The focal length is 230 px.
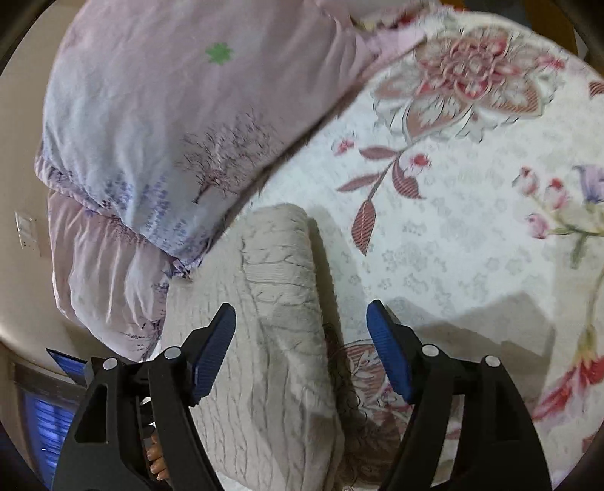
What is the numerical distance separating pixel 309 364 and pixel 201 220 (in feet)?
0.809

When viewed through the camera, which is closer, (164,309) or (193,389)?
(193,389)

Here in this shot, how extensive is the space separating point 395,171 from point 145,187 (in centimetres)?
27.1

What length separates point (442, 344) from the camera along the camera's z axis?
0.093 metres

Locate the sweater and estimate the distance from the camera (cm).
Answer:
[272,321], 13.2 cm

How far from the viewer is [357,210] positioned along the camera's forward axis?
16.2 centimetres

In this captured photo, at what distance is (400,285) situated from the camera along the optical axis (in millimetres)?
122

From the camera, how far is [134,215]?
0.267 m

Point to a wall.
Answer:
(23, 189)

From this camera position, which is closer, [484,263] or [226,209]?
[484,263]

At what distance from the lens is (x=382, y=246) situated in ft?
0.456

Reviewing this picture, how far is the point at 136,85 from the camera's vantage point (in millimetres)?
144

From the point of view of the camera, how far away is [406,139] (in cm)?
14.7

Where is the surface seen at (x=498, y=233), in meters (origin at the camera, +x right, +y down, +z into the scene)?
(0.101, -0.006, 0.087)

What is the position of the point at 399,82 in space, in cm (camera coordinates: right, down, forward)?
(9.2, -15.4, 16.5)

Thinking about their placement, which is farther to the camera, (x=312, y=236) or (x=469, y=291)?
(x=312, y=236)

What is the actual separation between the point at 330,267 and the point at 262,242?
5.2cm

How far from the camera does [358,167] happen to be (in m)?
0.174

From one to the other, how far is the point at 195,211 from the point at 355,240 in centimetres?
21.8

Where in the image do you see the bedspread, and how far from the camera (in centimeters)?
[453, 246], 10.6 centimeters
